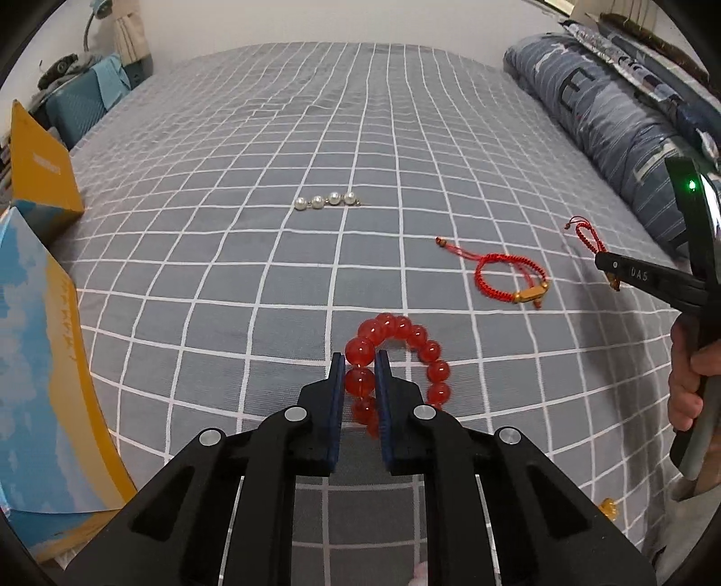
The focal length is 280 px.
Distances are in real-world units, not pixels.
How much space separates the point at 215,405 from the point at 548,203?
1.366 feet

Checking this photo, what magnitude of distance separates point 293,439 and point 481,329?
6.13 inches

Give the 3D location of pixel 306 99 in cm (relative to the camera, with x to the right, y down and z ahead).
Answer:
(-10.0, -38.1, 43.3)

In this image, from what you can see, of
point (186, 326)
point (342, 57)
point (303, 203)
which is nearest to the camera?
point (186, 326)

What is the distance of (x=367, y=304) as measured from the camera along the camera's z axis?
18.6cm

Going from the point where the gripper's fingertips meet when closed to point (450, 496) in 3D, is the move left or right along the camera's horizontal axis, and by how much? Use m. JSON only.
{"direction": "right", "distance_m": 0.019}

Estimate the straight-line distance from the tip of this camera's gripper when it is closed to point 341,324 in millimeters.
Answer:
50

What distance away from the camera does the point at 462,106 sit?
0.488 metres

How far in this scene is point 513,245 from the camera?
0.764 feet

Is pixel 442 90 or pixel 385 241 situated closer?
pixel 385 241

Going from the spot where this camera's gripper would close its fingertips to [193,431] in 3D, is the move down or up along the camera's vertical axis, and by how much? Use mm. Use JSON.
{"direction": "down", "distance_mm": 46}

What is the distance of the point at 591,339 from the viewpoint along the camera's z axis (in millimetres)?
179

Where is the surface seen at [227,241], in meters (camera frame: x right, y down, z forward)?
(-0.110, -0.046, 0.213)

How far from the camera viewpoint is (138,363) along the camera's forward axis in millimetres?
146

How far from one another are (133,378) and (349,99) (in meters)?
0.552

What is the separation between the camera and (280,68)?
55.7 centimetres

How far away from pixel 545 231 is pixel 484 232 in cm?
9.4

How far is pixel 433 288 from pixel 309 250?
99 millimetres

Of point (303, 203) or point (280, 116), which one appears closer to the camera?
point (303, 203)

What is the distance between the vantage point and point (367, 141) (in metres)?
0.333

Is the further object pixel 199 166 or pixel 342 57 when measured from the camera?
pixel 342 57

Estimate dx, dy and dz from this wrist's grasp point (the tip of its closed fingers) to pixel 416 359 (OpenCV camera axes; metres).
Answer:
(0.036, 0.005, 0.036)

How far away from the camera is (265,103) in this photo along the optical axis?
1.385 ft

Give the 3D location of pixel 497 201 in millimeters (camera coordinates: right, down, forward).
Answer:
(159, -108, 276)

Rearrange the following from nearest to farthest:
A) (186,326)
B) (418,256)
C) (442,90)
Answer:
1. (186,326)
2. (418,256)
3. (442,90)

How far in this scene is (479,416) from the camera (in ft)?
0.487

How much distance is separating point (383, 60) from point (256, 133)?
57.0 centimetres
